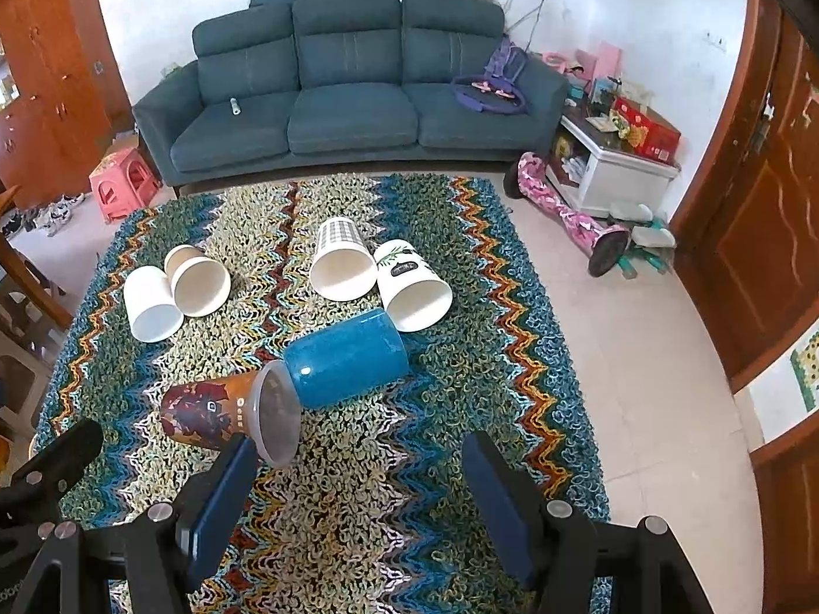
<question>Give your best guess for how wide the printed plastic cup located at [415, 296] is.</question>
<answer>5.5cm.</answer>
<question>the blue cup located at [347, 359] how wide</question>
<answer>6.5cm.</answer>
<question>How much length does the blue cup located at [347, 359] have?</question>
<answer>9.7cm.</answer>
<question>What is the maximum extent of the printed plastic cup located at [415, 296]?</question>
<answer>10.0cm.</answer>
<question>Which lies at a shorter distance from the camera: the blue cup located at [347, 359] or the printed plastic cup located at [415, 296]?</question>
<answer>The blue cup.</answer>
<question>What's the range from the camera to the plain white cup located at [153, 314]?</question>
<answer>35.2cm.</answer>
